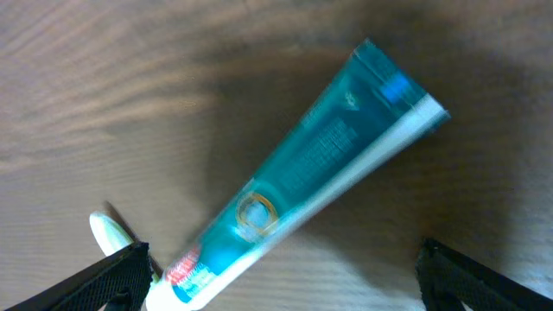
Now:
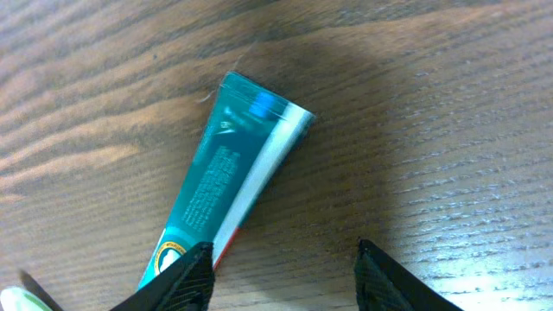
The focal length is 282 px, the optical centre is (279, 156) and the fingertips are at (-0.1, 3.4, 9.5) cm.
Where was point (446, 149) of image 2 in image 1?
out of view
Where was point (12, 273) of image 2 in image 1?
[95, 199]
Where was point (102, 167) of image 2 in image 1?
[186, 114]
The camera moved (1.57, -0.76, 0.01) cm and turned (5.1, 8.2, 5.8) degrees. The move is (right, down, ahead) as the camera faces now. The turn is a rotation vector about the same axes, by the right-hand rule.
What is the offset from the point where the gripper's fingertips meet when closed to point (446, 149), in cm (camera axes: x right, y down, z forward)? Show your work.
Same point in image 1: out of view, so can't triangulate
Depth ≈ 8.6 cm
Right of the camera = (x − centre x) × depth ÷ focal length = (446 − 279) × 8.6 ÷ 282 = 5.1 cm
Down from the camera = (y − centre y) × depth ÷ focal length = (149 − 156) × 8.6 ÷ 282 = -0.2 cm
From the fingertips = (right, down, depth) − fingertips = (5.1, -0.2, 8.6) − (-0.1, 3.4, 9.5) = (5.2, -3.6, -0.9) cm
Between the fingers? no
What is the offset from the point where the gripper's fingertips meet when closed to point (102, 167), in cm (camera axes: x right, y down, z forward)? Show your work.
Same point in image 1: (186, 114)
Lens distortion: small
Corrected for the turn = (186, 114) rotated by (-5.1, -8.2, -5.8) degrees = (137, 150)
Disparity in x = 137 − 102 = 35 px
Pixels from centre = 137 − 279 = -142 px
Depth = (focal length × move right − pixels from centre × move ahead) ÷ disparity = (282 × 1.57 − (-142) × 0.01) ÷ 35 = (442.74 − (-1.42)) ÷ 35 = 444.16 ÷ 35 = 12.7 cm
Right of the camera = (x − centre x) × depth ÷ focal length = (102 − 279) × 12.7 ÷ 282 = -8.0 cm
Down from the camera = (y − centre y) × depth ÷ focal length = (167 − 156) × 12.7 ÷ 282 = 0.5 cm
From the fingertips = (right, down, depth) − fingertips = (-8.0, 0.5, 12.7) − (-0.1, 3.4, 9.5) = (-7.9, -2.9, 3.2) cm
Between the fingers? no
